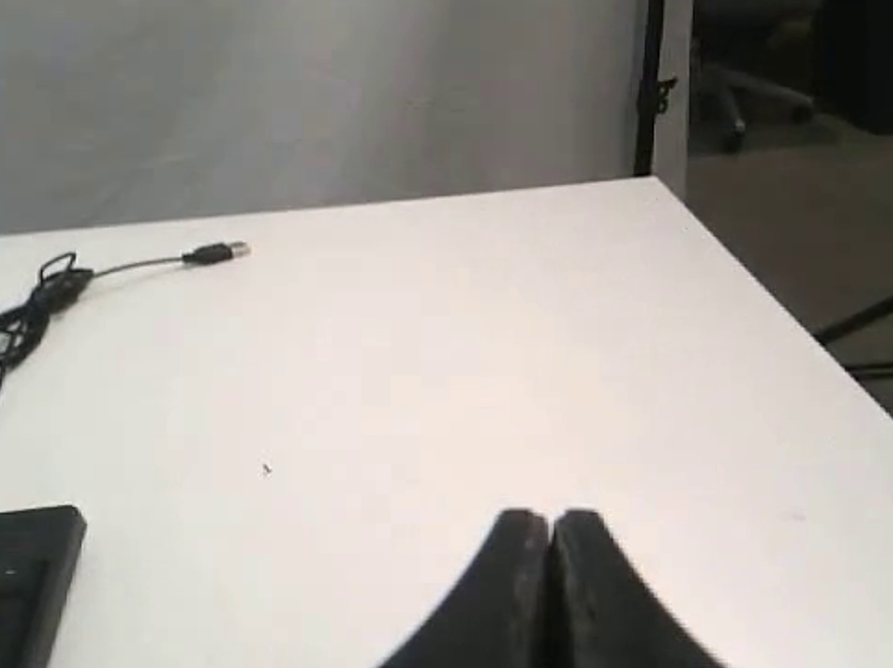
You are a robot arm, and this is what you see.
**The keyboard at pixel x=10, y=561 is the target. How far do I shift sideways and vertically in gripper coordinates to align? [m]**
The gripper should go 0.186m to the left and 0.105m down.

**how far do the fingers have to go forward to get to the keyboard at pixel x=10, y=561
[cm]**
Something like 18.4cm.

